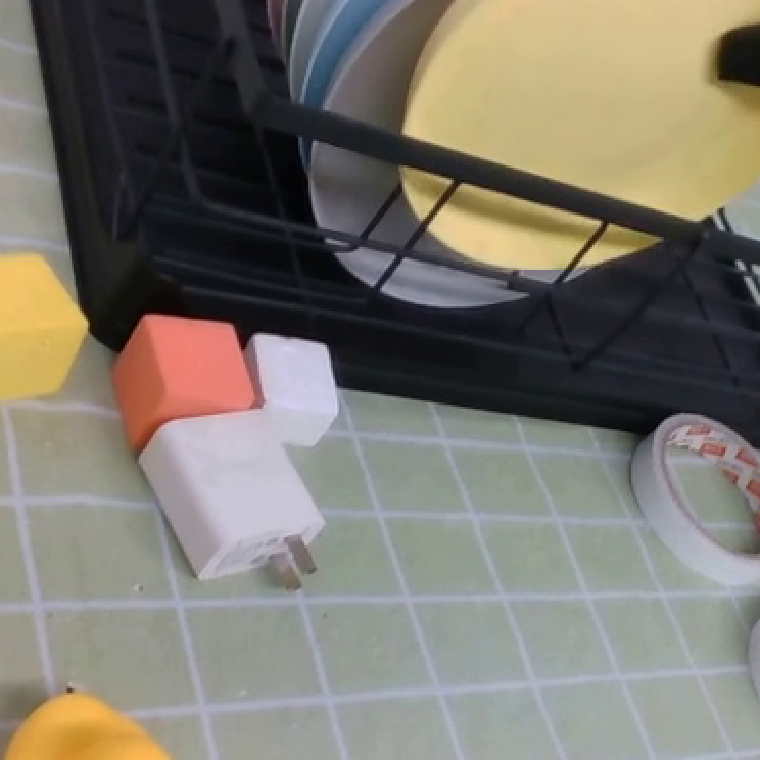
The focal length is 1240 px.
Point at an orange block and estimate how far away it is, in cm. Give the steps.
Pixel: (182, 368)
Edges: (116, 392), (240, 351)
Size in pixels = √((240 − 116)² + (392 − 351)²) = 131 px
Real size ≈ 4.7 cm
Depth = focal length × real size / size in pixels = 1240 × 4.7 / 131 = 44.5 cm
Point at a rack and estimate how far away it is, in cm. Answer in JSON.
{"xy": [176, 123], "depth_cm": 44.1}
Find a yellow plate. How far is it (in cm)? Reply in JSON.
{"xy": [581, 88], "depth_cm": 47.6}
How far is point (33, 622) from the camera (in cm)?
38.6
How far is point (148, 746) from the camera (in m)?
0.339
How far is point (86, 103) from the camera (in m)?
0.500
